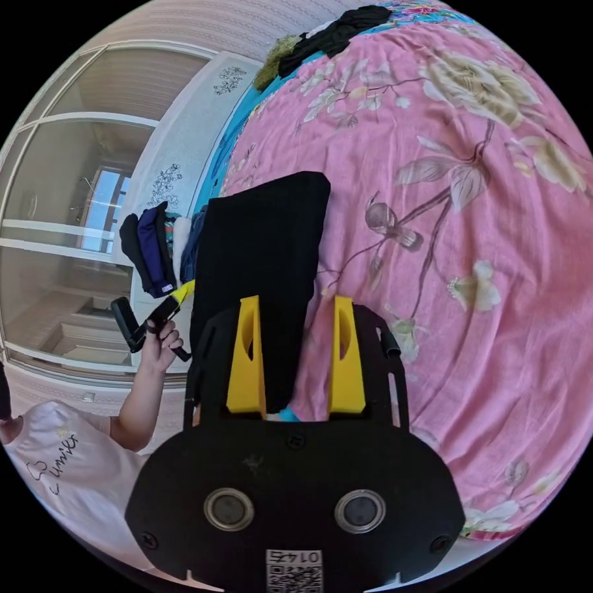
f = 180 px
- I'm trying to tell which is farther from the camera, pixel (398, 272) or pixel (370, 157). Answer in JSON.
- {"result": "pixel (370, 157)"}
- Would pixel (240, 157) be more than 0.8 m from the camera in this shot? Answer in JSON.
- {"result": false}
- If I drew a straight line from pixel (303, 413) to pixel (370, 157), how long would it be? Answer in m. Answer in JSON.
- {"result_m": 0.270}
- How far into the scene is pixel (357, 289), counting from the camera? Answer in m. Answer in JSON.
- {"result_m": 0.141}
- What's the straight distance from pixel (392, 208) over to pixel (240, 157)? Answer in m. Answer in JSON.
- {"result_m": 0.547}
- Between pixel (392, 208) and pixel (229, 172), which is at greater depth? Answer in JSON.
- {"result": "pixel (229, 172)"}
- What's the range from the camera to pixel (303, 413)? Answer in m. Answer in JSON.
- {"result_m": 0.174}
